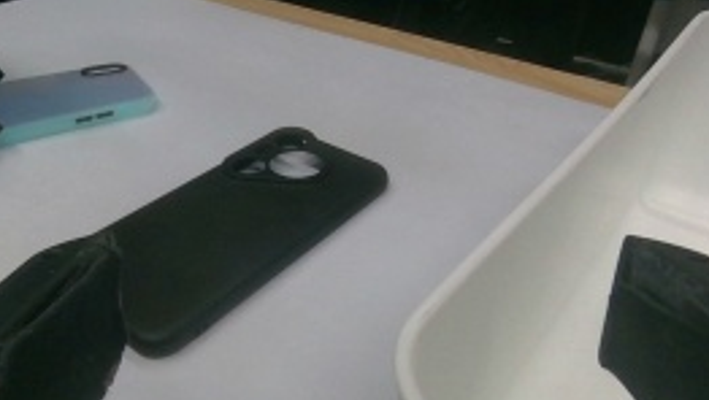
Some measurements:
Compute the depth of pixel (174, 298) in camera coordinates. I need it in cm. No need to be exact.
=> approximately 23 cm
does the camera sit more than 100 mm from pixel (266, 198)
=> yes
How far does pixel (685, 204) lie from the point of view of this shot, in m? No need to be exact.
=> approximately 0.31 m
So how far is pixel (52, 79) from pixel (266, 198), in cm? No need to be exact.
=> approximately 21 cm
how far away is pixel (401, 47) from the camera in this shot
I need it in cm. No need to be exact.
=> approximately 55 cm
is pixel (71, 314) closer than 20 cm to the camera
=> yes
